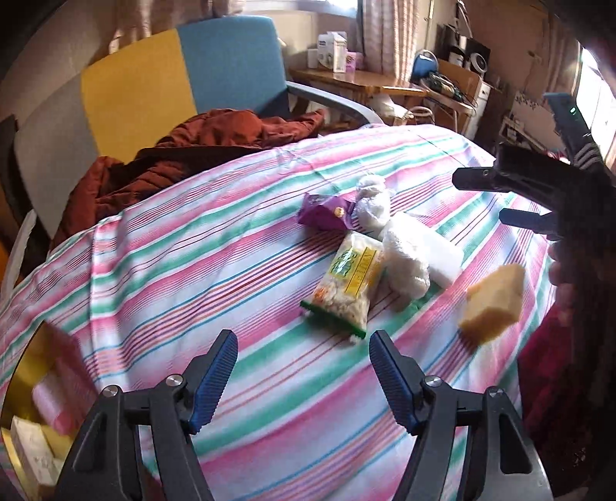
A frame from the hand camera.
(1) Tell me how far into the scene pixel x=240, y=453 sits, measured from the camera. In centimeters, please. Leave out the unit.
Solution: 13.4
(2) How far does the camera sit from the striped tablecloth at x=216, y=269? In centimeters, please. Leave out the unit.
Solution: 23.2
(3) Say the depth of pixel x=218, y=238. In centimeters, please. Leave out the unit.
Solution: 25.9
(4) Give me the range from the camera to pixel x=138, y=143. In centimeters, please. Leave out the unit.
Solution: 58.5
